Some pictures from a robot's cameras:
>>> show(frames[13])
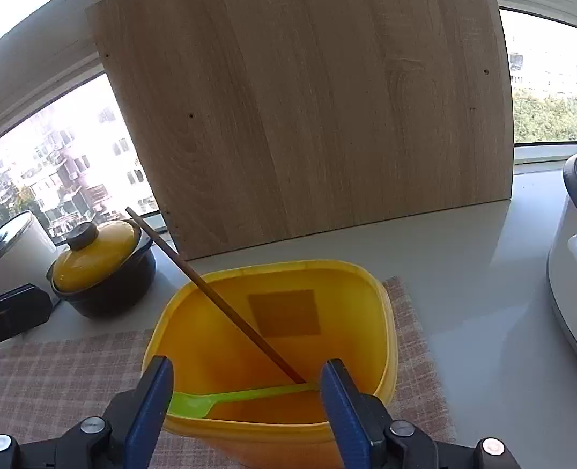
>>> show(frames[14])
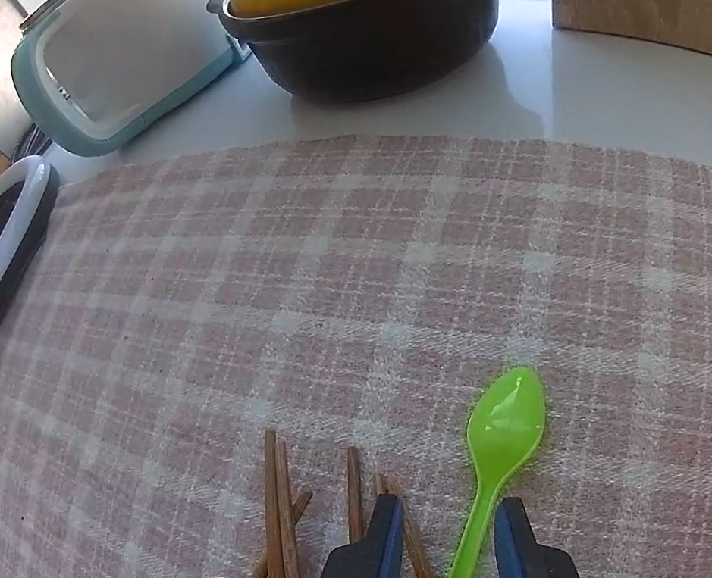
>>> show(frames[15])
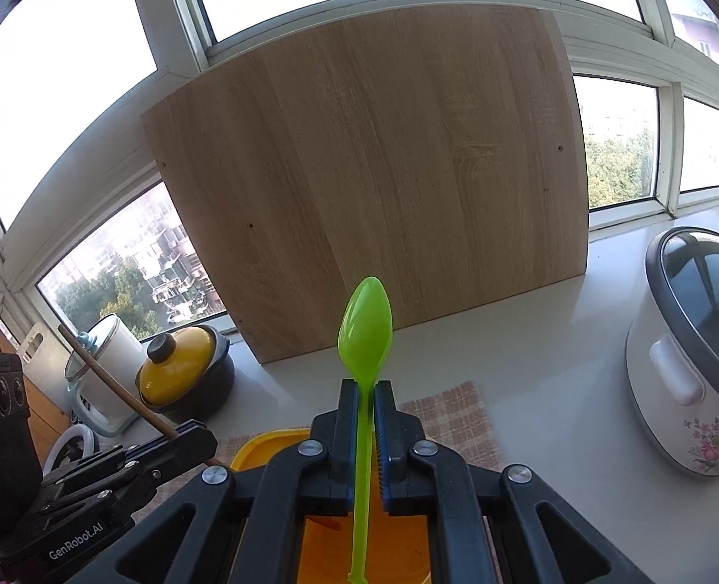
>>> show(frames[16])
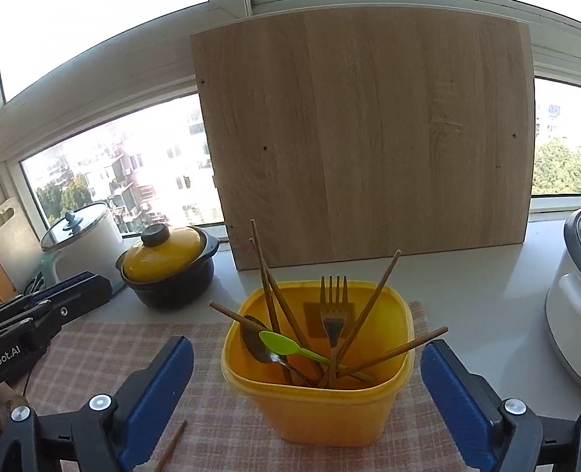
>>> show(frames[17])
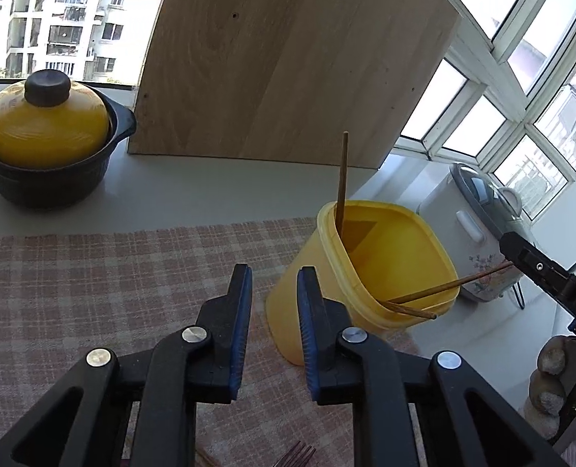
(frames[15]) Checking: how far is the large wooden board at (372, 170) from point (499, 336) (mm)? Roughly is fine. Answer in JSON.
{"estimate_mm": 261}
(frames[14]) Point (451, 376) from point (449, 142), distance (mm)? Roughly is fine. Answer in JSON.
{"estimate_mm": 120}
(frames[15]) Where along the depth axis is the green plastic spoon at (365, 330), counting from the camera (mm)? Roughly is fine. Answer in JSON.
{"estimate_mm": 114}
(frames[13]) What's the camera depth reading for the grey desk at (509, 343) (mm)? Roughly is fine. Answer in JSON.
{"estimate_mm": 274}
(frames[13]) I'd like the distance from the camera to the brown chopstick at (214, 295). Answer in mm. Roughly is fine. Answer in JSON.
{"estimate_mm": 220}
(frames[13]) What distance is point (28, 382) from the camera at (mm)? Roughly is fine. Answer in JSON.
{"estimate_mm": 331}
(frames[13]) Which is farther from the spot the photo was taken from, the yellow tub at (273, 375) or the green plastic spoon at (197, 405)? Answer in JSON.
{"estimate": "yellow tub"}
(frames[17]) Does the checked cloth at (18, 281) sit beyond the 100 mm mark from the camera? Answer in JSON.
{"estimate": true}
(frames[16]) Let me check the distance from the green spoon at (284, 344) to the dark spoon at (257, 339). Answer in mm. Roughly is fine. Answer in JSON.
{"estimate_mm": 27}
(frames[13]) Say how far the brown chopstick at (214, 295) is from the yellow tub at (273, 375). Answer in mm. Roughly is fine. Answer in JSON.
{"estimate_mm": 112}
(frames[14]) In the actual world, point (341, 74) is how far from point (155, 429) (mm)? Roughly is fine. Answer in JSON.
{"estimate_mm": 201}
